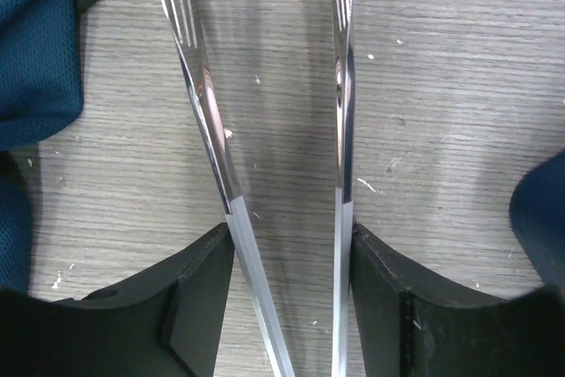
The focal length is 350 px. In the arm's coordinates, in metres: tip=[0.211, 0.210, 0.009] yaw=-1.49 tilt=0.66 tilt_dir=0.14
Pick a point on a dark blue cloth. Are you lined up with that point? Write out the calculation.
Dark blue cloth: pixel (21, 77)
Where the gripper would land if lowered straight down: (288, 230)
Error right in the picture ~ -0.099 m
Error up in the picture ~ 0.063 m
Picture right, in the arm's axes = (cos(yaw), sin(yaw)) = (cos(-1.49), sin(-1.49)) = (0.081, -0.997)
Picture up, in the arm's axes = (-sin(yaw), cos(yaw)) = (0.997, 0.081)
Move = error right * picture right + error up * picture up = -0.099 * (0.081, -0.997) + 0.063 * (0.997, 0.081) = (0.055, 0.104) m
New position = tip + move = (0.211, 0.210) + (0.055, 0.104) = (0.266, 0.314) m
Distance to move = sqrt(0.055**2 + 0.104**2) = 0.118 m
Lined up (within 0.02 m)? 0.118 >= 0.02, so no
